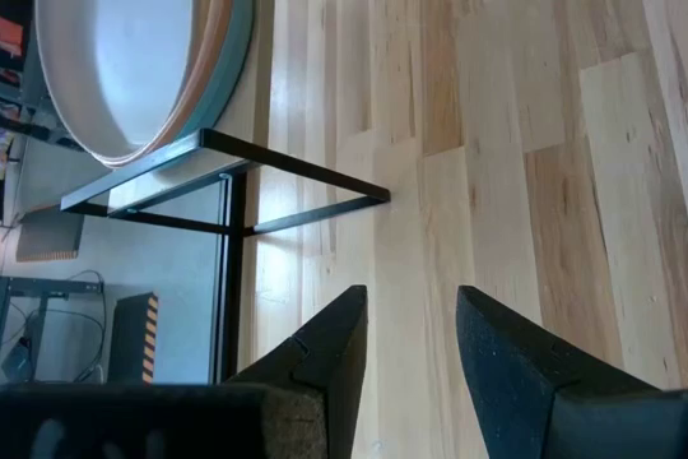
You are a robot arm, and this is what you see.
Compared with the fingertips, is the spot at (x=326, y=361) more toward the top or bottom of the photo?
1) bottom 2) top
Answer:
1
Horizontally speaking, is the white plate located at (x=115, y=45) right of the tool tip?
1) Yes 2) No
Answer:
2
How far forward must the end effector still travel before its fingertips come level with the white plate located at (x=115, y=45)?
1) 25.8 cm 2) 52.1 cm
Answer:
1
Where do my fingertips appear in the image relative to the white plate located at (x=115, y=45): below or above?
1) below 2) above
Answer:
1
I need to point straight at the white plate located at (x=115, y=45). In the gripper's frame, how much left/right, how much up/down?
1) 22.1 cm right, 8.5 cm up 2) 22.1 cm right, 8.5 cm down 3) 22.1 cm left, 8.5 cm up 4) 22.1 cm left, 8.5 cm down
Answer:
3
